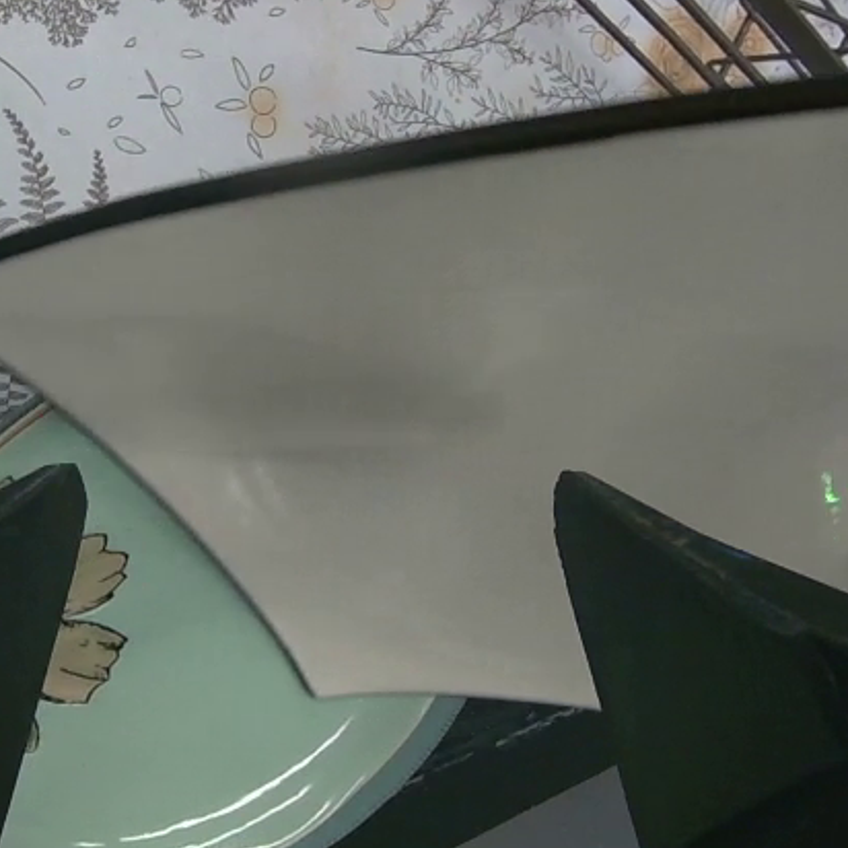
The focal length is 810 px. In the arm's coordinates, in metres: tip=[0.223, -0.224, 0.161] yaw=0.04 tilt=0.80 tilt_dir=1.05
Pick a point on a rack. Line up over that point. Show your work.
Rack: pixel (789, 13)
Spot straight below the gripper: (116, 361)
Gap right in the image ≈ 0.152 m
Gap up in the image ≈ 0.102 m
Image right, in the arm's axes = (cos(yaw), sin(yaw)) = (cos(0.04), sin(0.04)) = (0.999, 0.040)
Image up, in the arm's axes = (-sin(yaw), cos(yaw)) = (-0.040, 0.999)
Move = gap right × image right + gap up × image up = 0.152 × (0.999, 0.040) + 0.102 × (-0.040, 0.999) = (0.148, 0.108) m
Target = tip + move = (0.223, -0.224) + (0.148, 0.108) = (0.371, -0.116) m
Length of the move = √(0.148² + 0.108²) = 0.183 m
Lined up before moving (within 0.02 m)? 0.183 ≥ 0.02, so no
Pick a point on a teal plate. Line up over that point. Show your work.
Teal plate: pixel (186, 760)
Spot straight below the gripper: (116, 361)
Gap right in the image ≈ 0.007 m
Gap up in the image ≈ -0.131 m
Image right, in the arm's axes = (cos(yaw), sin(yaw)) = (cos(0.04), sin(0.04)) = (0.999, 0.040)
Image up, in the arm's axes = (-sin(yaw), cos(yaw)) = (-0.040, 0.999)
Move = gap right × image right + gap up × image up = 0.007 × (0.999, 0.040) + (-0.131) × (-0.040, 0.999) = (0.012, -0.131) m
Target = tip + move = (0.223, -0.224) + (0.012, -0.131) = (0.235, -0.355) m
Length of the move = √(0.012² + (-0.131)²) = 0.132 m
Lined up before moving (within 0.02 m)? 0.132 ≥ 0.02, so no
